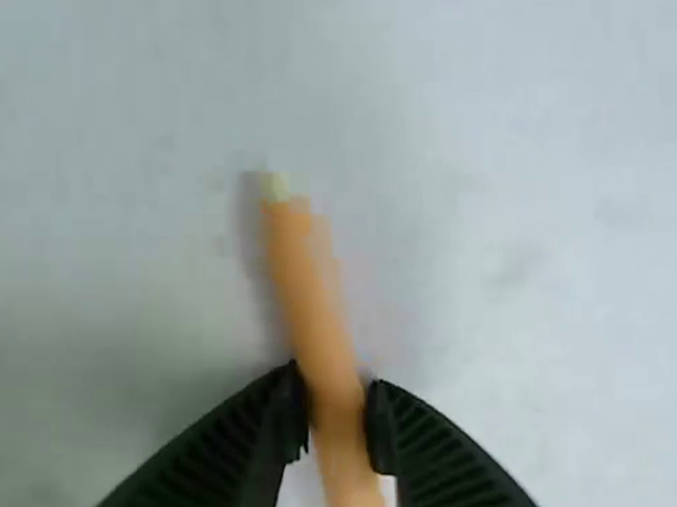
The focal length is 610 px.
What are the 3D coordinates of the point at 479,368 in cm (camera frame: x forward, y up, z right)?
(12.5, -2.4, 2.9)

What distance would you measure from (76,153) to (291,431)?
64mm

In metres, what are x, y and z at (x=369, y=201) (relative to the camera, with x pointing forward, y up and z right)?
(0.117, 0.010, 0.006)

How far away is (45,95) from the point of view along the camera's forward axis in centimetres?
10.7

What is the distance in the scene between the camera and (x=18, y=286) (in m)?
0.11

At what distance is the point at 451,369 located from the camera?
0.408 ft

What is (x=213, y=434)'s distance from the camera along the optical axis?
0.337 feet

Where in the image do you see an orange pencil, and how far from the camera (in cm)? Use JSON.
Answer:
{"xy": [312, 307], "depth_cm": 11.8}

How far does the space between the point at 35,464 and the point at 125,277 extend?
40mm

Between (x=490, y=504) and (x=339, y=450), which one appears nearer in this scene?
(x=490, y=504)

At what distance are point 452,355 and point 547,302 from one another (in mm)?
22

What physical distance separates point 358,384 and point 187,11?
78 millimetres

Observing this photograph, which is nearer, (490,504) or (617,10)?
(490,504)

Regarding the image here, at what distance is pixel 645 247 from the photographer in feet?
0.41

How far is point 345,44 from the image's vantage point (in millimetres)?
112

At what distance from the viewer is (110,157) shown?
0.11m

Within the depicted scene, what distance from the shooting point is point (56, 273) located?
4.38 inches

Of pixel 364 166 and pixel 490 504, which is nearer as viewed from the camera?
pixel 490 504
